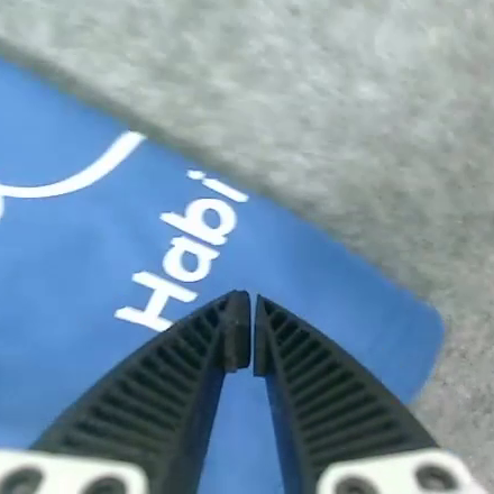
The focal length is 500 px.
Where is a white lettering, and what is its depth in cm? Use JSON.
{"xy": [179, 259], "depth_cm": 16.6}
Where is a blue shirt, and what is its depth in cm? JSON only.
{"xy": [51, 293], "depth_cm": 16.4}
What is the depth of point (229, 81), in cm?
15.9
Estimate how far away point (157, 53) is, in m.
0.155
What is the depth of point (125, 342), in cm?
16.9
